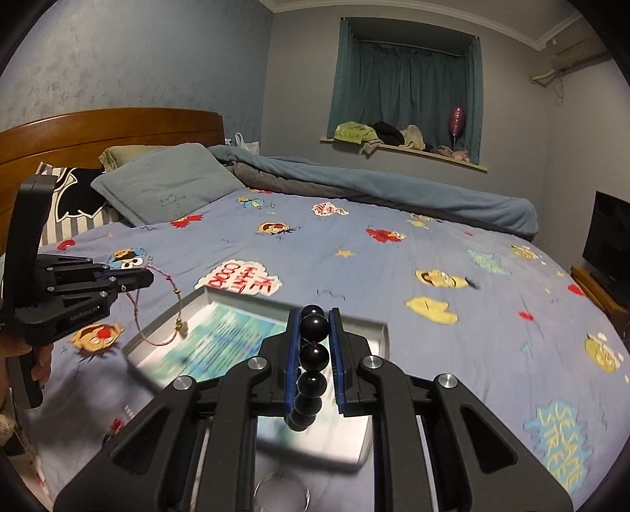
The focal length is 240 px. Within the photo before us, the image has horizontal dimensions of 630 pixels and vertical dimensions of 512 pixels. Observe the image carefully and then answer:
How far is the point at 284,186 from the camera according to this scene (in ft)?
3.820

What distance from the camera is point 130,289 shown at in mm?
171

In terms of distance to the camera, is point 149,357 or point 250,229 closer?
point 149,357

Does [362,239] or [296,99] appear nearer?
[362,239]

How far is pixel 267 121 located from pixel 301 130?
1.272 ft

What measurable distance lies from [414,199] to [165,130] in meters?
1.438

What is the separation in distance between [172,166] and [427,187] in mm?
1176

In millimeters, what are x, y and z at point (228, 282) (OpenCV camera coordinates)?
(-158, 45, 438)

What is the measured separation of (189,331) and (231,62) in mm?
2165

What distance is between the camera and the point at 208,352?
0.280 metres

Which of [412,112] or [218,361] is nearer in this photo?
[218,361]

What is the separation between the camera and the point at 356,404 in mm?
63

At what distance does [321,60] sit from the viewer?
176.9 centimetres

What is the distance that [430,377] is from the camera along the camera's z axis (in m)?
0.248

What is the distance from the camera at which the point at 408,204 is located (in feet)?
3.383

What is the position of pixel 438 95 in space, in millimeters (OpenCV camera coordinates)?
(1418, -1832, 1995)

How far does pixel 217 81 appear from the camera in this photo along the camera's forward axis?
1.425 metres

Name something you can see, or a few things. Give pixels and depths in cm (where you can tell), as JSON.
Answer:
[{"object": "tray", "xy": [384, 335], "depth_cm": 29.1}, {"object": "black bead bracelet", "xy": [314, 356]}]
